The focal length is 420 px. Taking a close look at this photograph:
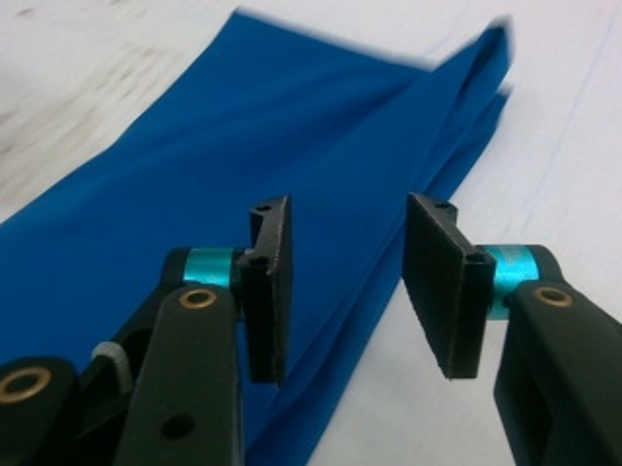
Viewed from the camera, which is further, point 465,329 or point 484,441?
point 484,441

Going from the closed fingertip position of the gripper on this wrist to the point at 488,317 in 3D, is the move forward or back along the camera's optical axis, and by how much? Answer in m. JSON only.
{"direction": "back", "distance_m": 0.029}

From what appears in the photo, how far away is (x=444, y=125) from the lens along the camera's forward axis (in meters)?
0.188

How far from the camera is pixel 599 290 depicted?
15.1cm

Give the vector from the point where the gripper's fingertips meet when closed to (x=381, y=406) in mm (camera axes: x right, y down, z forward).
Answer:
(16, 53, 31)

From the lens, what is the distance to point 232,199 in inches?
7.44

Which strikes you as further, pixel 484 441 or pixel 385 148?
pixel 385 148

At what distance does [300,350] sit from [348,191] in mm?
70

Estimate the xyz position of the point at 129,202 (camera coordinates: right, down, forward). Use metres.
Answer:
(-0.086, -0.014, 0.199)

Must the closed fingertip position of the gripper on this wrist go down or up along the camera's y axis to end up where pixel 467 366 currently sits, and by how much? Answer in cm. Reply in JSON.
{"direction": "down", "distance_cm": 2.1}

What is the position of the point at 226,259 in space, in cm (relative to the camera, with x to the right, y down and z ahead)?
(-1.7, 0.5, 8.5)

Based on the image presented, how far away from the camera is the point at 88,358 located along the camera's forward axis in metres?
0.162

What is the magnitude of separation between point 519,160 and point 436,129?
3.9 cm

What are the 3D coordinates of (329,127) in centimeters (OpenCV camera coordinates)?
(0.9, -5.2, 20.7)

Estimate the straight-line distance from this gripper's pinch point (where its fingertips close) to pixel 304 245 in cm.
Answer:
6.3

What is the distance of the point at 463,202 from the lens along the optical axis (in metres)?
0.177

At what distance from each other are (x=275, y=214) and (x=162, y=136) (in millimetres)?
144

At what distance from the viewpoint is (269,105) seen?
218 millimetres

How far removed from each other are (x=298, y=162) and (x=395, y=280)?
0.073 metres

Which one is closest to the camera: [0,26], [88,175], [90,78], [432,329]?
[432,329]

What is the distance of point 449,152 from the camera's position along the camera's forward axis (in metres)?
0.184

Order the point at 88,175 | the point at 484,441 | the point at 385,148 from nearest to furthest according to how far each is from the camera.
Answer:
the point at 484,441, the point at 385,148, the point at 88,175

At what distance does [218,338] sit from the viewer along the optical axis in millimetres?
61

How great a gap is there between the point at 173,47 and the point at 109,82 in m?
0.044

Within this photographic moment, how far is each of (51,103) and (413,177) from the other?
220mm

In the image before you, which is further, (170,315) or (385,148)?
(385,148)

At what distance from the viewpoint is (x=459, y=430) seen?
13.6cm
